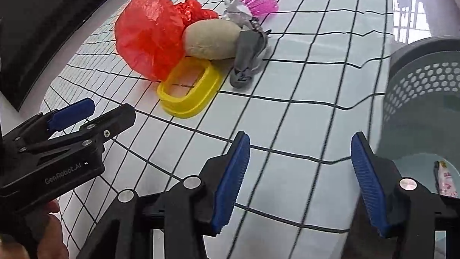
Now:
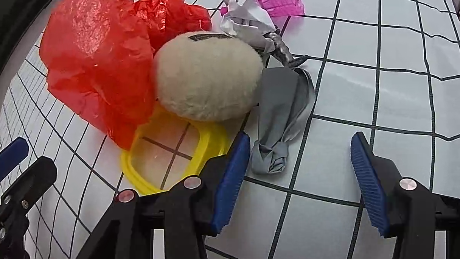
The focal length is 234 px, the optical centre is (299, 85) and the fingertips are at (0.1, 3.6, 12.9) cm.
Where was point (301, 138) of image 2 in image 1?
[262, 71]
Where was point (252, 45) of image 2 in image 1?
[238, 23]
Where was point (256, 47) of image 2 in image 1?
[239, 25]
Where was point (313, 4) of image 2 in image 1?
[285, 5]
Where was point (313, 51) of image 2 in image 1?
[278, 29]
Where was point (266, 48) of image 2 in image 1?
[245, 25]
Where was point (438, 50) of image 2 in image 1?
[365, 19]
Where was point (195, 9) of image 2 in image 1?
[209, 12]
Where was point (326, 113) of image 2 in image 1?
[278, 58]
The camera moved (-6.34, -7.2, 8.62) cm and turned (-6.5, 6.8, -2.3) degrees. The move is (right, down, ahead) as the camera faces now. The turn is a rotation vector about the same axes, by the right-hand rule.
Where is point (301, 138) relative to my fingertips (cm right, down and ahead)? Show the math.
Match in image 1: (262, 71)
Lens distortion: small
Corrected for the turn = (262, 71) rotated by (6.5, -6.8, 2.3) degrees = (233, 41)
Parallax in y = 41 - 138 = -97 px
Pixels from centre = 41 - 85 = -44 px
Depth = (focal length × move down - pixels from centre × move ahead) / parallax = (234 × (-7.2) - (-44) × 8.62) / (-97) = (-1684.8 - (-379.28)) / (-97) = -1305.52 / (-97) = 13.5 cm
Right of the camera = (x - centre x) × depth / focal length = (301 - 299) × 13.5 / 234 = 0.1 cm
Down from the camera = (y - centre y) × depth / focal length = (138 - 85) × 13.5 / 234 = 3.1 cm
From the fingertips = (right, down, depth) - fingertips = (0.1, 3.1, 13.5) - (0.1, 3.6, 12.9) = (0.0, -0.5, 0.6) cm
If I closed now, would that point be between the fingertips? maybe
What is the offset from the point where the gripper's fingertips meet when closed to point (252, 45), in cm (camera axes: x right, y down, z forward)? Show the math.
Match in image 1: (238, 23)
Lens distortion: small
Corrected for the turn = (238, 23) rotated by (6.5, -6.8, 2.3) degrees = (207, -13)
Parallax in y = -13 - 45 = -58 px
Pixels from centre = -13 - 85 = -98 px
Depth = (focal length × move down - pixels from centre × move ahead) / parallax = (234 × (-7.2) - (-98) × 8.62) / (-58) = (-1684.8 - (-844.76)) / (-58) = -840.04 / (-58) = 14.5 cm
Right of the camera = (x - centre x) × depth / focal length = (252 - 299) × 14.5 / 234 = -2.9 cm
Down from the camera = (y - centre y) × depth / focal length = (45 - 85) × 14.5 / 234 = -2.5 cm
From the fingertips = (right, down, depth) - fingertips = (-2.9, -2.5, 14.5) - (0.1, 3.6, 12.9) = (-3.0, -6.1, 1.6) cm
If I closed now, would that point be between the fingertips? no
